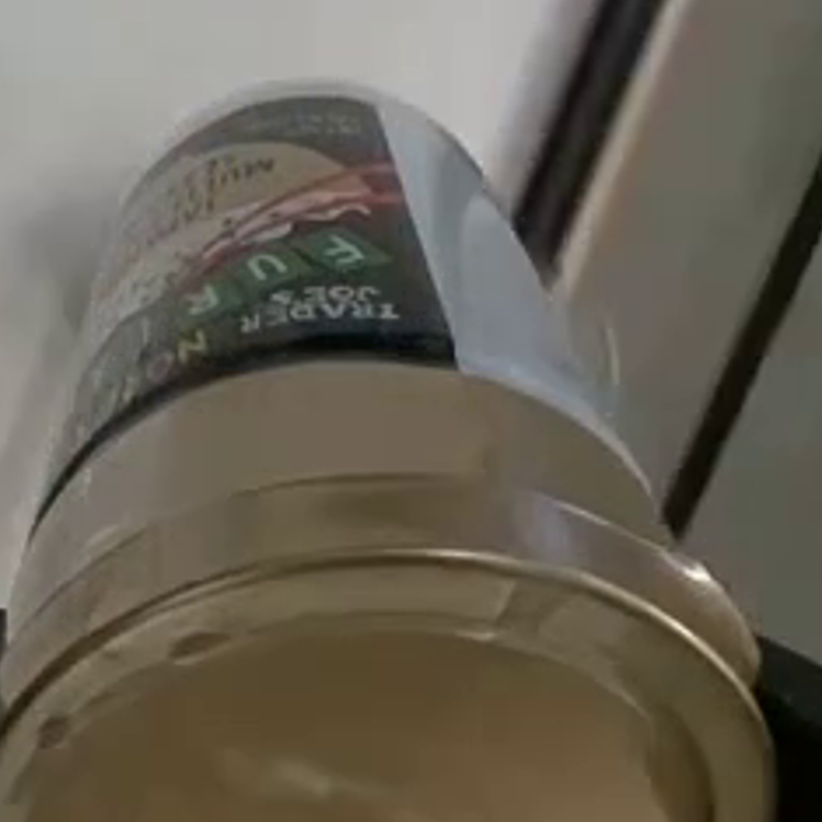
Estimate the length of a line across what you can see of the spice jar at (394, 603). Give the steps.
Real size ≈ 5.7 cm
Edge pixels: (35, 520), (750, 687)
Size in pixels = sqrt((750 - 35)^2 + (687 - 520)^2) = 734 px
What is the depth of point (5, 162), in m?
0.365
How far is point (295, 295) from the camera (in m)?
0.100
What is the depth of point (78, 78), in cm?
36.7
